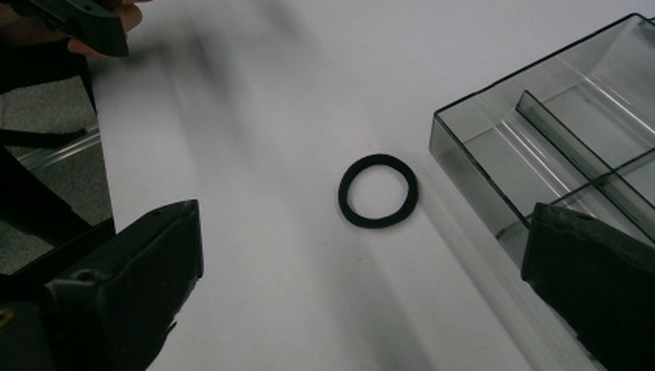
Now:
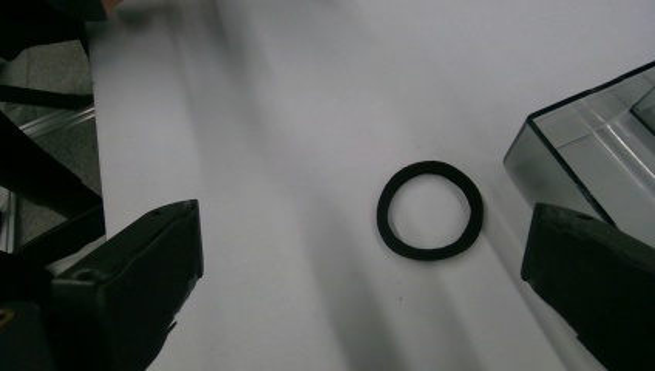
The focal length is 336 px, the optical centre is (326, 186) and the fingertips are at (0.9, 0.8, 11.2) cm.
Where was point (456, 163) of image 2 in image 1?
[396, 154]
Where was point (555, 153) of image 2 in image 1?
[462, 147]
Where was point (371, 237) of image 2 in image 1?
[335, 215]
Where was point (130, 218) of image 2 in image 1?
[132, 220]
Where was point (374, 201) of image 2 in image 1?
[336, 188]
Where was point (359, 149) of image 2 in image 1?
[322, 149]
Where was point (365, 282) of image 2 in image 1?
[332, 249]
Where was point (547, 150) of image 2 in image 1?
[455, 143]
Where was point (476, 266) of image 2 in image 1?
[415, 229]
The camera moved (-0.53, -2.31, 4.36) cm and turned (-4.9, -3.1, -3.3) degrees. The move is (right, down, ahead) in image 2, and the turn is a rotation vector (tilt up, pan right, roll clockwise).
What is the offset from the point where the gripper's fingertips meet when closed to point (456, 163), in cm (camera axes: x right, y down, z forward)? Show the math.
Match in image 1: (396, 154)
Lens distortion: small
Corrected for the turn = (396, 154) rotated by (4.9, 3.1, 3.3) degrees = (419, 129)
Parallax in x = 419 − 456 = -37 px
Pixels from centre = 419 − 326 = 93 px
Depth = (focal length × move right − pixels from centre × move ahead) / parallax = (336 × (-0.53) − 93 × 4.36) / (-37) = (-178.08 − 405.48) / (-37) = -583.56 / (-37) = 15.8 cm
Right of the camera = (x − centre x) × depth / focal length = (456 − 326) × 15.8 / 336 = 6.1 cm
Down from the camera = (y − centre y) × depth / focal length = (163 − 186) × 15.8 / 336 = -1.1 cm
From the fingertips = (right, down, depth) − fingertips = (6.1, -1.1, 15.8) − (0.9, 0.8, 11.2) = (5.2, -1.9, 4.6) cm
Between the fingers? no
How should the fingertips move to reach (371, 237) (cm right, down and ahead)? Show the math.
Match in image 1: (335, 215)
Lens distortion: small
Corrected for the turn = (335, 215) rotated by (4.9, 3.1, 3.3) degrees = (352, 187)
Parallax in y = 187 − 237 = -50 px
Pixels from centre = 187 − 186 = 1 px
Depth = (focal length × move down − pixels from centre × move ahead) / parallax = (336 × (-2.31) − 1 × 4.36) / (-50) = (-776.16 − 4.36) / (-50) = -780.52 / (-50) = 15.6 cm
Right of the camera = (x − centre x) × depth / focal length = (371 − 326) × 15.6 / 336 = 2.1 cm
Down from the camera = (y − centre y) × depth / focal length = (237 − 186) × 15.6 / 336 = 2.4 cm
From the fingertips = (right, down, depth) − fingertips = (2.1, 2.4, 15.6) − (0.9, 0.8, 11.2) = (1.2, 1.6, 4.4) cm
Between the fingers? no
